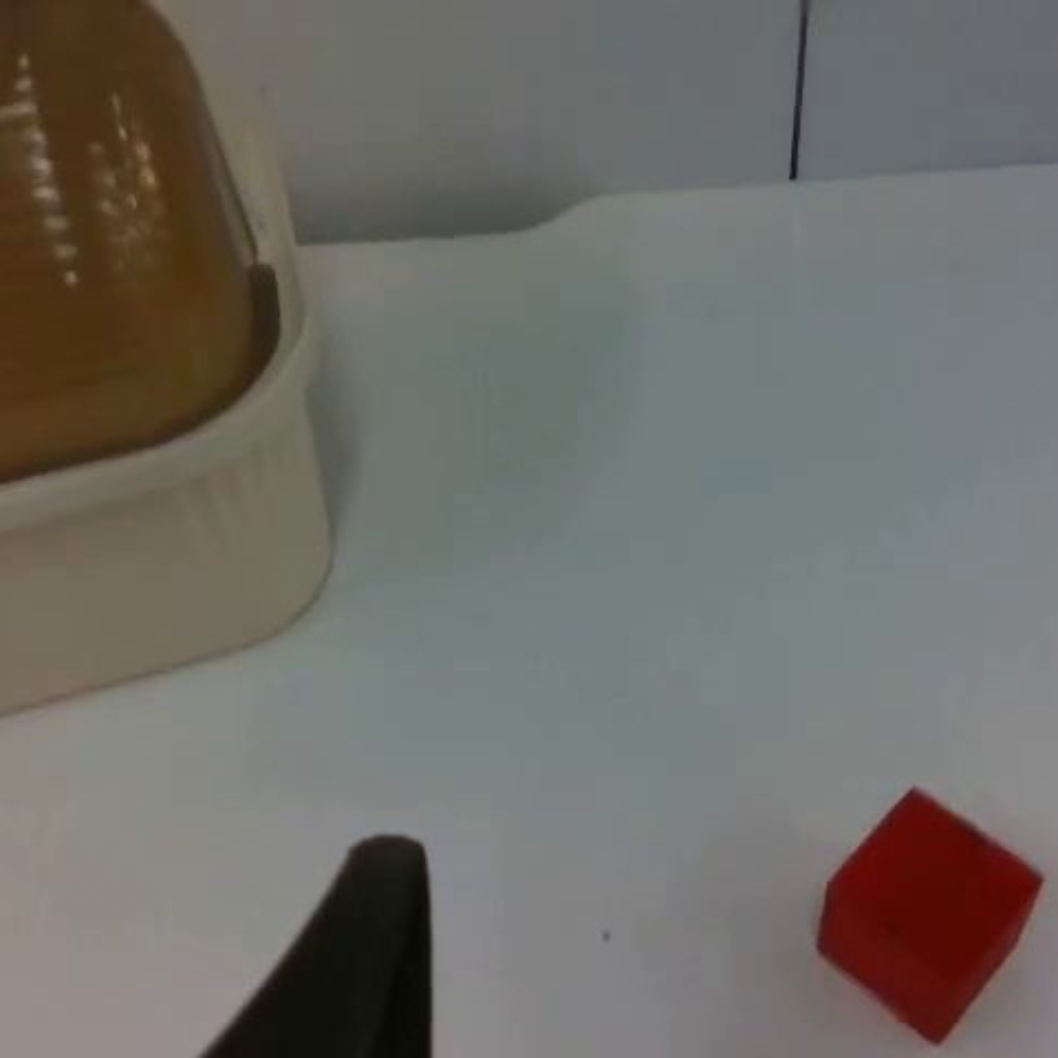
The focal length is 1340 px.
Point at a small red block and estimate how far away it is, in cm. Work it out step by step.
Position in the image: (929, 913)
Edge pixels: (865, 989), (982, 834)
Size in pixels = √((982 - 865)² + (989 - 834)²) = 194 px
Actual size ≈ 6.7 cm
Depth = focal length × actual size / size in pixels = 1340 × 6.7 / 194 = 46.3 cm
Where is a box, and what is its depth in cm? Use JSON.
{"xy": [49, 598], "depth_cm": 52.7}
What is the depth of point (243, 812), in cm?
54.0
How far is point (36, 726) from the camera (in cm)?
58.1
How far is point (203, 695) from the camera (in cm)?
58.2
